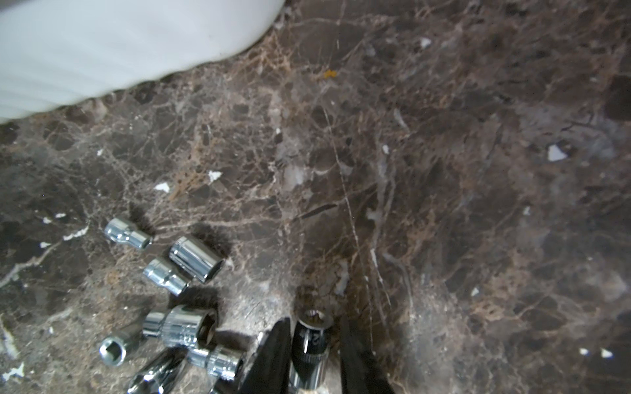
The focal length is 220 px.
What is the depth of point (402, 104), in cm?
9.5
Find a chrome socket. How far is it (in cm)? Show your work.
Location: (194, 256)
Opposite edges: (175, 243), (216, 272)
Apparent span = sqrt((216 - 175)**2 + (272 - 243)**2) = 50 px
Real span ~ 2.2 cm
Distance = focal length * real span / apparent span = 220 * 2.2 / 50 = 9.7 cm
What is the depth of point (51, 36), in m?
0.065
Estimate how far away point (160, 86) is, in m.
0.111
